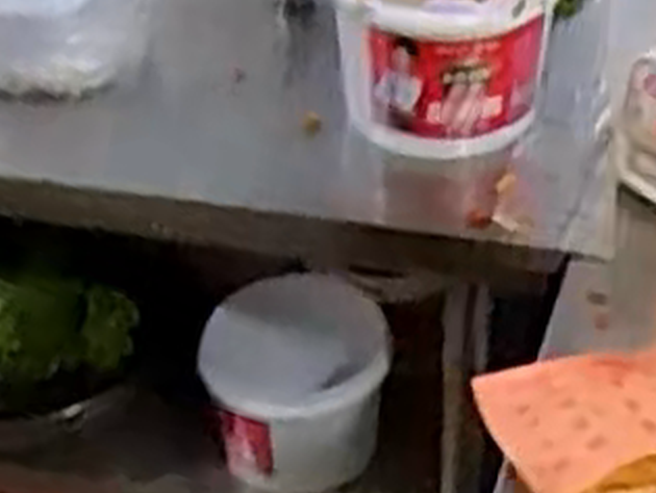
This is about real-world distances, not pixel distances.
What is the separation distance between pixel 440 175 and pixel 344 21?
5.87 inches

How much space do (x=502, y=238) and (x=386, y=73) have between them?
5.73 inches

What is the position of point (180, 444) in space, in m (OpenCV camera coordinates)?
(-0.136, 0.183, 1.382)

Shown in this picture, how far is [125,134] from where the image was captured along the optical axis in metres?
1.154

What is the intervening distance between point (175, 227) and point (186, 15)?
21.2cm

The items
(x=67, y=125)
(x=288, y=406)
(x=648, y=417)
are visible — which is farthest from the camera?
(x=288, y=406)

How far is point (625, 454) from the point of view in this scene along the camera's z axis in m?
0.882

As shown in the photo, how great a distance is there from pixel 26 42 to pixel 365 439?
1.727ft

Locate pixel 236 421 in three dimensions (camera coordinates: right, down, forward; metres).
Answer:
(-0.083, 0.161, 1.362)

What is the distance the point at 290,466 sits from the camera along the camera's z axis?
4.573 ft

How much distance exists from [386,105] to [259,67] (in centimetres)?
14.5

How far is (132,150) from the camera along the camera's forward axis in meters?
1.150

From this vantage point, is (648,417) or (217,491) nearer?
(648,417)

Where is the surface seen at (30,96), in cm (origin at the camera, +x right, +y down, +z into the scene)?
(-21.5, -11.0, 109.0)

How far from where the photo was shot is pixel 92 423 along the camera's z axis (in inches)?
54.20

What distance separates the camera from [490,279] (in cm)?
108.5

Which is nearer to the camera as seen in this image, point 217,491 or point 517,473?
point 517,473

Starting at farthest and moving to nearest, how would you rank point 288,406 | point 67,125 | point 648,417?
point 288,406
point 67,125
point 648,417

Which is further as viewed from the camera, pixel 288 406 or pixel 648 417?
pixel 288 406

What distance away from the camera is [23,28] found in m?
1.032

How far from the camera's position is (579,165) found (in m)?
1.085

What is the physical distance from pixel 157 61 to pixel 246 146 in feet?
0.332

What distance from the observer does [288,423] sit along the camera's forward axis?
1.357 meters
